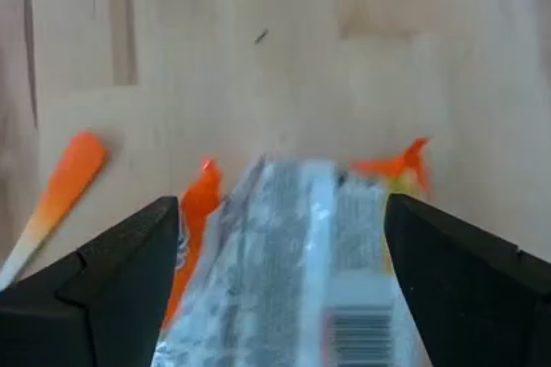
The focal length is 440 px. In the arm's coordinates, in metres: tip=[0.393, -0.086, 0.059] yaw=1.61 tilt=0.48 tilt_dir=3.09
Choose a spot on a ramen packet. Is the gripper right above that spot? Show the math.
Ramen packet: at (295, 280)
Going straight down, the gripper lands at: (270, 207)
Gap right in the image ≈ 0.008 m
Gap up in the image ≈ -0.023 m
Image right, in the arm's axes = (cos(yaw), sin(yaw)) = (cos(1.61), sin(1.61)) = (-0.039, 0.999)
Image up, in the arm's axes = (-sin(yaw), cos(yaw)) = (-0.999, -0.039)
Move = gap right × image right + gap up × image up = 0.008 × (-0.039, 0.999) + (-0.023) × (-0.999, -0.039) = (0.023, 0.009) m
New position = tip + move = (0.393, -0.086) + (0.023, 0.009) = (0.416, -0.077) m
Distance to move = √(0.023² + 0.009²) = 0.025 m
Lined up (within 0.02 m)? 0.025 ≥ 0.02, so no
